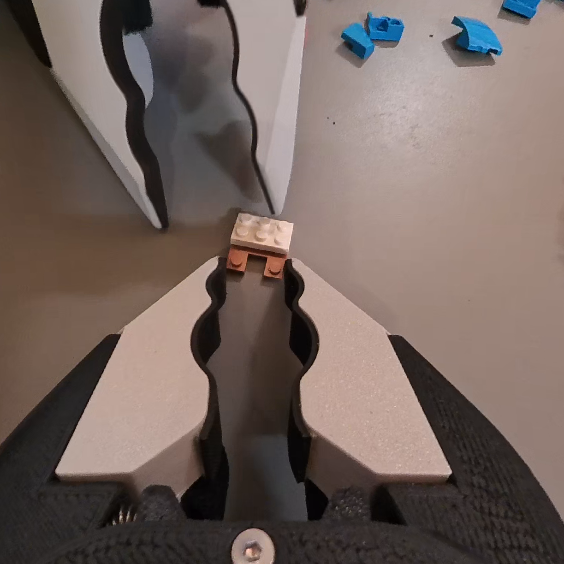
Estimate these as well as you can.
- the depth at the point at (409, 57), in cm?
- Roughly 19.6 cm from the viewpoint.
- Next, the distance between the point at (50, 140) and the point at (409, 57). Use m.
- Straight line: 0.181 m.
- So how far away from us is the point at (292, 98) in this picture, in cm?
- Its depth is about 12.7 cm.
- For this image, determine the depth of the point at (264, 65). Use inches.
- It's roughly 4.7 in from the lens.
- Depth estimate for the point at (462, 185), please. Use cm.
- Depth: 17.4 cm.
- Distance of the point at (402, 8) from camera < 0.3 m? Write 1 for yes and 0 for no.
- 1
